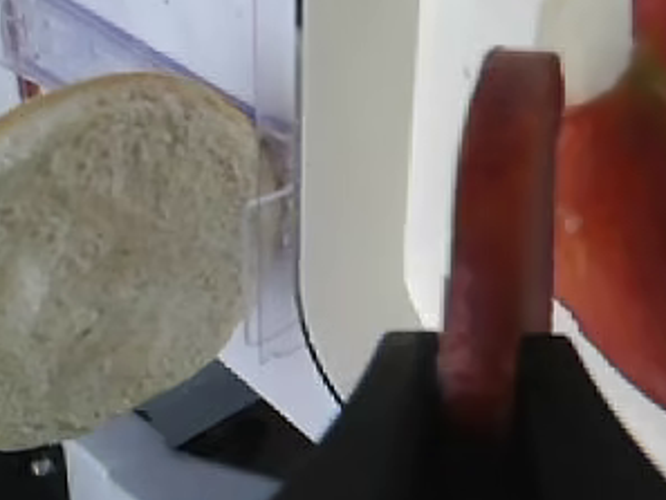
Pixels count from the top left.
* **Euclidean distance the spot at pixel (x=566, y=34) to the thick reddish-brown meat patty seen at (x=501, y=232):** 7.7 centimeters
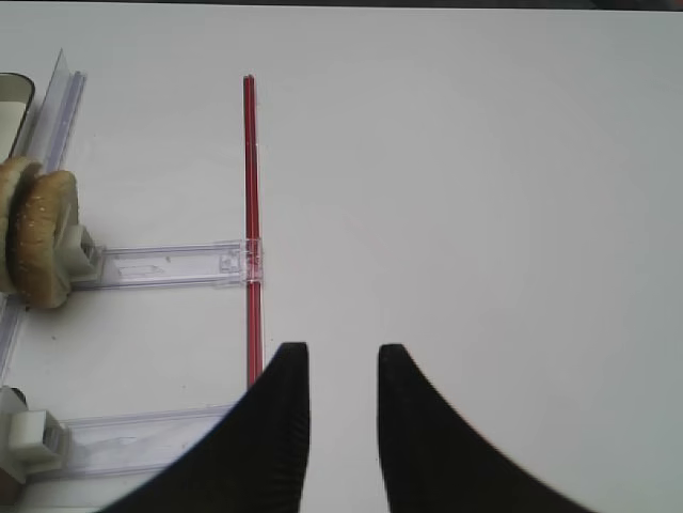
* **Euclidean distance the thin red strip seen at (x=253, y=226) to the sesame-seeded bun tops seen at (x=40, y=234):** 15.6 centimeters
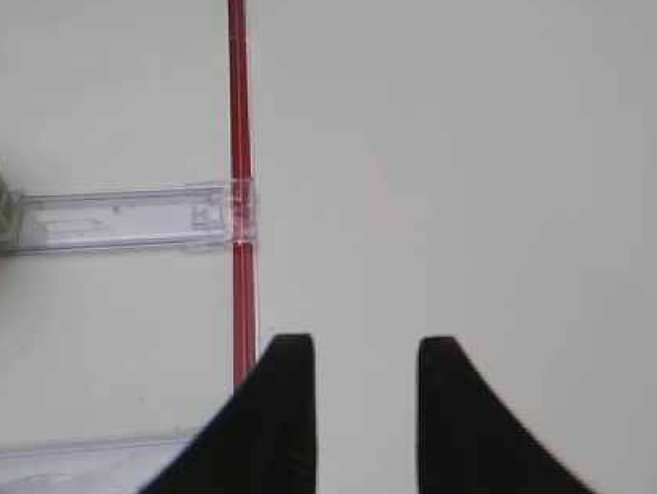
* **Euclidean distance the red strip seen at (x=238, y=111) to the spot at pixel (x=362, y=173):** 8.2 centimeters
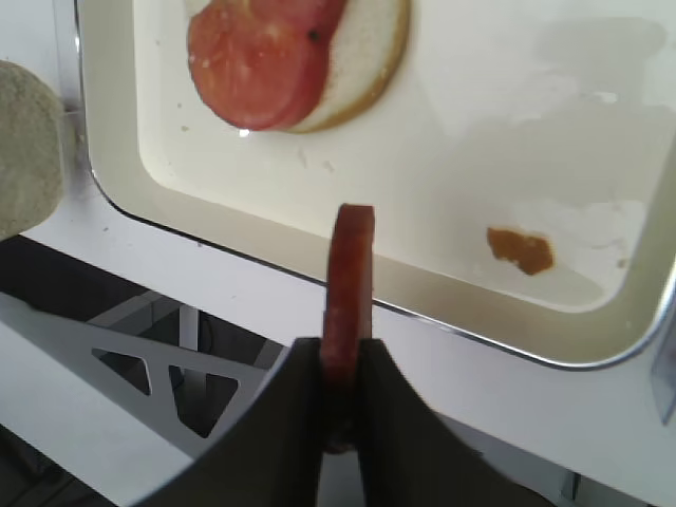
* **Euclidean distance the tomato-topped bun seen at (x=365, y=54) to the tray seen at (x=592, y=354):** 13.4 centimeters
